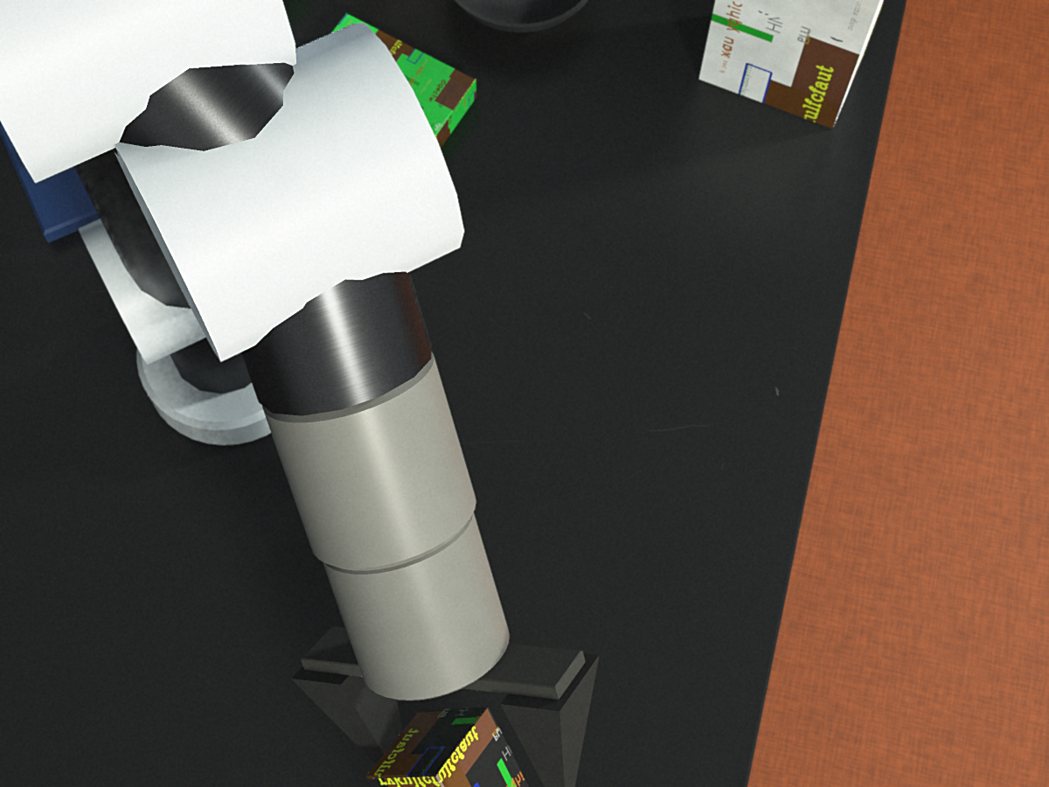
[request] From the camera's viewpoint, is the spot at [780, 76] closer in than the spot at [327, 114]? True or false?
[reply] False.
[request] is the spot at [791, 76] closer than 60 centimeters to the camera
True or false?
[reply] False.
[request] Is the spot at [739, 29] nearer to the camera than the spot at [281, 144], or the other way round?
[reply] The spot at [281, 144].
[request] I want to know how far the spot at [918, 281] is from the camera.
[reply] 191.0 centimeters.
